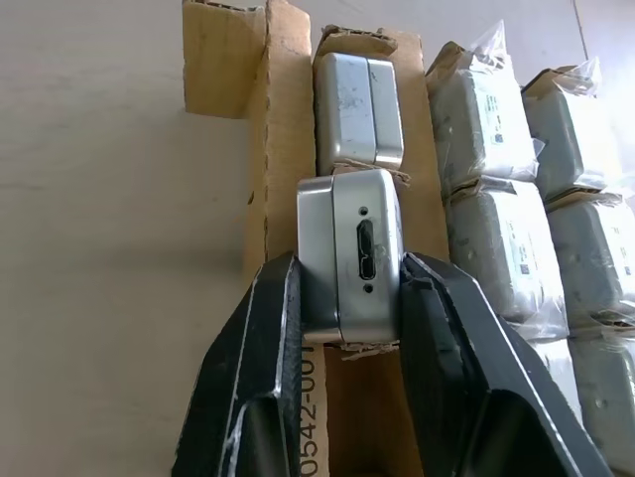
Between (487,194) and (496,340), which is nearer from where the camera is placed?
(496,340)

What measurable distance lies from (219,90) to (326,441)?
0.127m

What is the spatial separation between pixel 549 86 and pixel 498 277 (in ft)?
0.297

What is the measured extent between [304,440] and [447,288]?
53 millimetres

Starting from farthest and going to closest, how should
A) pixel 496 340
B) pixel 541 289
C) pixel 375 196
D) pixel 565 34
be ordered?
pixel 565 34, pixel 541 289, pixel 375 196, pixel 496 340

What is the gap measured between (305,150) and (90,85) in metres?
0.103

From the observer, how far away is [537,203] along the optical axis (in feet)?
0.434

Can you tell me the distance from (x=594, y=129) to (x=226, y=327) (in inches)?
6.32

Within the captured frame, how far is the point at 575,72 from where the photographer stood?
0.154 meters

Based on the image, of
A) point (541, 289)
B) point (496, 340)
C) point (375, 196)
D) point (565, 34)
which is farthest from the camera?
point (565, 34)

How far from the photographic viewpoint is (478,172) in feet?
0.428

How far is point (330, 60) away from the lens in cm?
12.8

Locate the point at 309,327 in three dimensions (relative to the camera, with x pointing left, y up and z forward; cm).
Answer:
(0.1, -2.1, 8.8)

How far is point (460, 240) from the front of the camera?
128 millimetres

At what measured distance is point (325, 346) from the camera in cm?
10.7

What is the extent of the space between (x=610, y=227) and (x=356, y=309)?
0.114 meters

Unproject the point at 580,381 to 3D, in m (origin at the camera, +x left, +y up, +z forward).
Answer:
(-0.089, -0.049, 0.129)

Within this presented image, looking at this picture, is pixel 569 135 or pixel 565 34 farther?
pixel 565 34

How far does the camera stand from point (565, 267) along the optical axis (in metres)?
0.140

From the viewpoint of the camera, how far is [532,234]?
0.127 m

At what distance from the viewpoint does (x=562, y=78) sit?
15.5 centimetres

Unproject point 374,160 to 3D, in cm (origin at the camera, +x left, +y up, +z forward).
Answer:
(-1.9, 2.3, 12.3)

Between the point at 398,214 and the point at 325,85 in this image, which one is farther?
the point at 325,85
